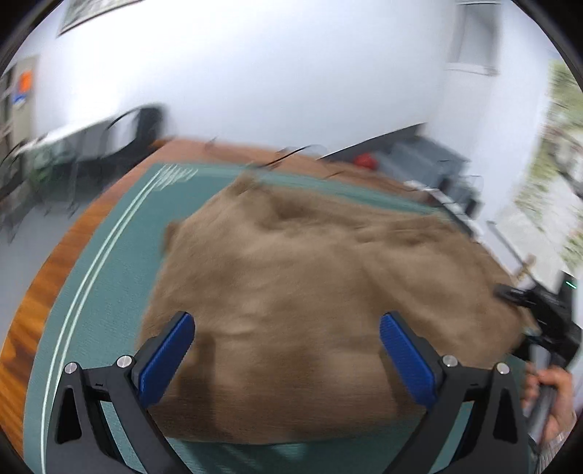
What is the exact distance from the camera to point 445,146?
1.486 metres

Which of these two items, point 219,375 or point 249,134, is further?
point 249,134

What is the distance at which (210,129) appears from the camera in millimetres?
1599

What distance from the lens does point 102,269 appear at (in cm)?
17.4

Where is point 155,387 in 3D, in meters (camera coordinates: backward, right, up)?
(-0.060, -0.048, -0.051)

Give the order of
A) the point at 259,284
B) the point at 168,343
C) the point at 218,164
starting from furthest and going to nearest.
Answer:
the point at 218,164, the point at 259,284, the point at 168,343

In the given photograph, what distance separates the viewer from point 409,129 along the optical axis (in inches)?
69.89

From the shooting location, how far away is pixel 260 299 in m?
0.142

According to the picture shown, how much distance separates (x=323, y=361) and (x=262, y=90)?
1.888 metres

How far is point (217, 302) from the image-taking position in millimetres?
138

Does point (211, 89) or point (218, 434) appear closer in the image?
point (218, 434)

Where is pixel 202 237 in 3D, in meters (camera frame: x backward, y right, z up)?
(-0.173, -0.068, 0.008)

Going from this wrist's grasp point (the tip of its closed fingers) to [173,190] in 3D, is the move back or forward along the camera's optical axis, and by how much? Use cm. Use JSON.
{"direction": "forward", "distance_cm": 18.0}

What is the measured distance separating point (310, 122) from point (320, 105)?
0.179 meters

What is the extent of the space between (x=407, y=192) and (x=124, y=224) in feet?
2.185

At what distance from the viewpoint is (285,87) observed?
1.458 metres

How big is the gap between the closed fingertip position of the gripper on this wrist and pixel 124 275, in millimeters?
168

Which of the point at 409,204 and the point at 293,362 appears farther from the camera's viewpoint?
the point at 409,204

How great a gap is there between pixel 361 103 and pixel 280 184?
1798 millimetres

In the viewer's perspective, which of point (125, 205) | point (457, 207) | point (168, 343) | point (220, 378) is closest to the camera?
point (168, 343)

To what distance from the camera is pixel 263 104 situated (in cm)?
153.1

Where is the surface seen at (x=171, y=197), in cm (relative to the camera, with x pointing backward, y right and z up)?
(-29.5, -17.0, 7.4)

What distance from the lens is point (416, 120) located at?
1.706 meters

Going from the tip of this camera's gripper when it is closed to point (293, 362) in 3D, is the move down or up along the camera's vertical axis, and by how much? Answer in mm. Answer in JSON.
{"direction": "down", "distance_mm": 28}

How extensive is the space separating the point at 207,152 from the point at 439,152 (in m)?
2.027

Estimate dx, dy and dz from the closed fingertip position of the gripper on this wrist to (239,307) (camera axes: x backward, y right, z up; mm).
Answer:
(-6, -29, -3)

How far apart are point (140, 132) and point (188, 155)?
154.9cm
